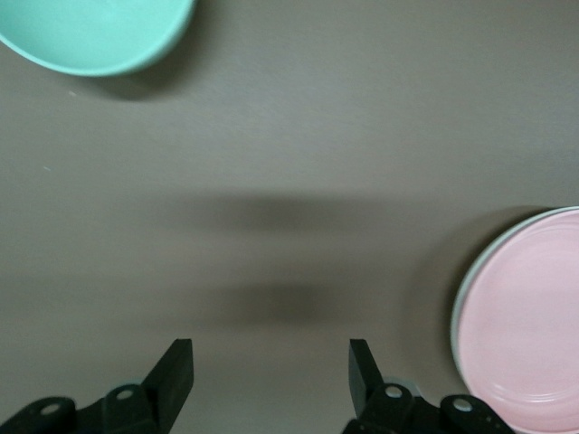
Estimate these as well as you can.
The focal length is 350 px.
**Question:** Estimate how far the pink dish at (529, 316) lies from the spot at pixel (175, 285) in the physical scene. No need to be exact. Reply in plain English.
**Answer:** Estimated: 31 cm.

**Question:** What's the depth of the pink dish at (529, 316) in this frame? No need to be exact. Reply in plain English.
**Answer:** Its depth is about 30 cm.

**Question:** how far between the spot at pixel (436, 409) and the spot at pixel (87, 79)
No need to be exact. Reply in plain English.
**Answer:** 30 cm or so.

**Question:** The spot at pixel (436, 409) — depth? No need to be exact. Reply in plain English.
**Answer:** Maybe 11 cm.

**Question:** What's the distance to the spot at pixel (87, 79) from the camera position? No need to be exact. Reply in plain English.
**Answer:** It's roughly 26 cm from the lens.

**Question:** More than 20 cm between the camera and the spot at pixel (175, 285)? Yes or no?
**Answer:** Yes.

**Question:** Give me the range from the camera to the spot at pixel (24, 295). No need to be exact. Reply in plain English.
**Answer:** Around 29 cm.

